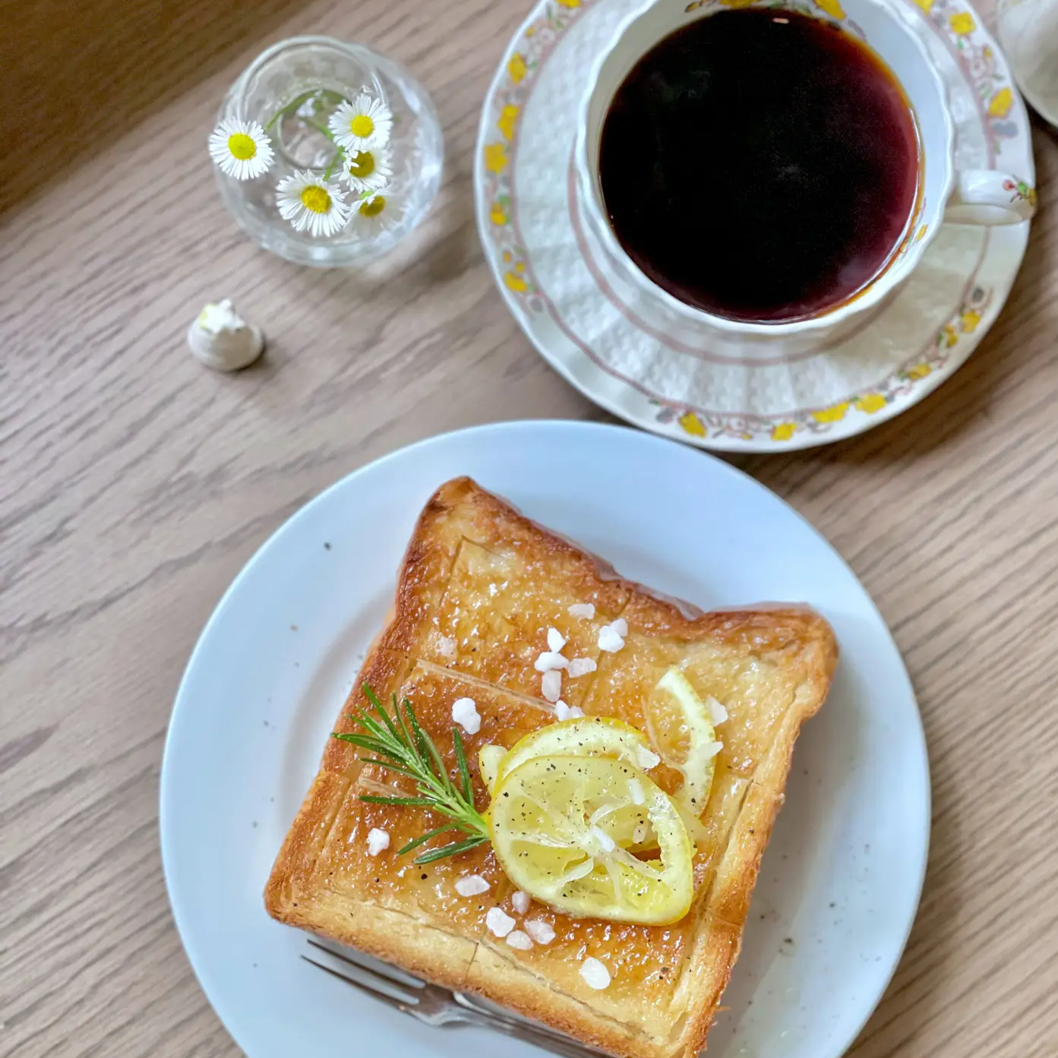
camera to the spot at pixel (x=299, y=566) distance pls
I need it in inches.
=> 18.3 in
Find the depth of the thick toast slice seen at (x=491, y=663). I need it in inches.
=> 17.9 in
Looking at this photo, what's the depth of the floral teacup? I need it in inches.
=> 17.0 in
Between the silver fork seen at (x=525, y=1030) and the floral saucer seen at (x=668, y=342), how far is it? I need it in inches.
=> 7.7 in
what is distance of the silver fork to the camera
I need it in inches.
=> 18.1 in
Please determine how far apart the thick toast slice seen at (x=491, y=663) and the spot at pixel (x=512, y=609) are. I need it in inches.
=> 0.6 in
